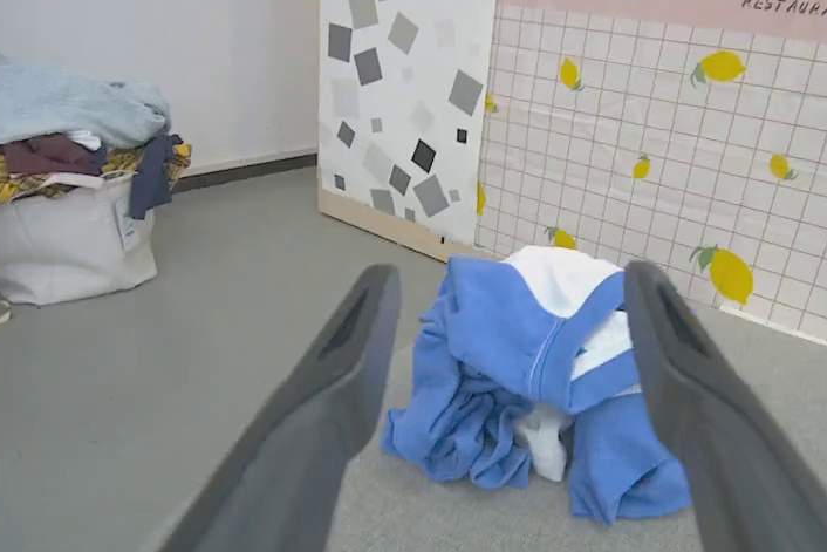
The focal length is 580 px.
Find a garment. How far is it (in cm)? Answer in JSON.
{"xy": [538, 393], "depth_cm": 30.7}
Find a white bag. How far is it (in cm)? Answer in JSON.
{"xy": [53, 238], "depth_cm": 106.2}
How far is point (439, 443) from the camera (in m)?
0.326
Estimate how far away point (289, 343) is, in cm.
108.6
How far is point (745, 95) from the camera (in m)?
0.937
